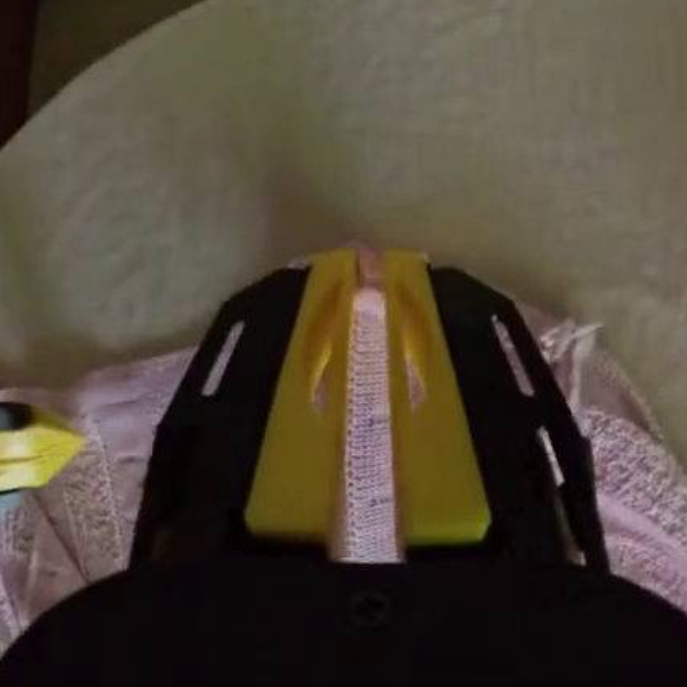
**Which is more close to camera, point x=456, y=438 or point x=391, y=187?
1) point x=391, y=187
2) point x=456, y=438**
2)

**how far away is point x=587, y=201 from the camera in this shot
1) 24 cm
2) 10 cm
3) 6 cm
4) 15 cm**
4)

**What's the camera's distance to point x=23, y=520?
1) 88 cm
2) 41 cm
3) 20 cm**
3)

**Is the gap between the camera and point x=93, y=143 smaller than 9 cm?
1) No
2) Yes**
1)

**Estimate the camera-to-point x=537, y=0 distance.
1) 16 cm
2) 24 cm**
1)

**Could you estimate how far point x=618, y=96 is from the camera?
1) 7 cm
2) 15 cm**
2)

